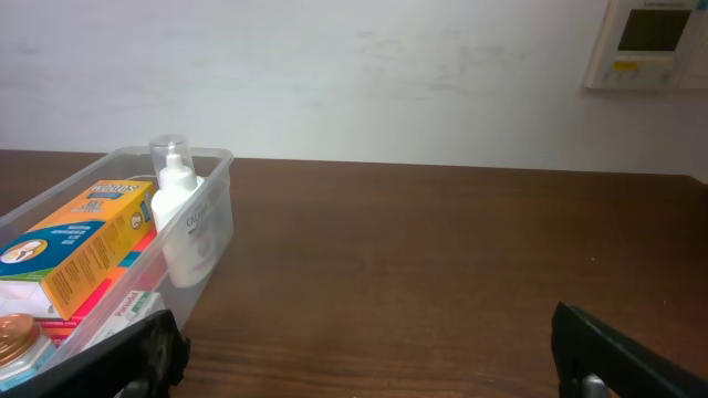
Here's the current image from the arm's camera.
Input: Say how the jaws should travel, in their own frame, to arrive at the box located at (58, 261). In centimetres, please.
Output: It's 21.3 centimetres left, 7.8 centimetres down and 14.2 centimetres forward in the gripper's frame.
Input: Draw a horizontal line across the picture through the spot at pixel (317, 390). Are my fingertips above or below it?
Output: The fingertips appear above the spot at pixel (317, 390) in the picture.
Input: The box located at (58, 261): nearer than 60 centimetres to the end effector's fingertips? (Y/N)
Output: Y
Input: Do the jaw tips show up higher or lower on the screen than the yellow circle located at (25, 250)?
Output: The jaw tips are lower in the frame.
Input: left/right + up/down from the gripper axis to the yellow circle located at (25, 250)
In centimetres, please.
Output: Go 24.4 centimetres left and 7.5 centimetres down.
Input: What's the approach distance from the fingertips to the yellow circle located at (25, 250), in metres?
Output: 0.152 metres more.
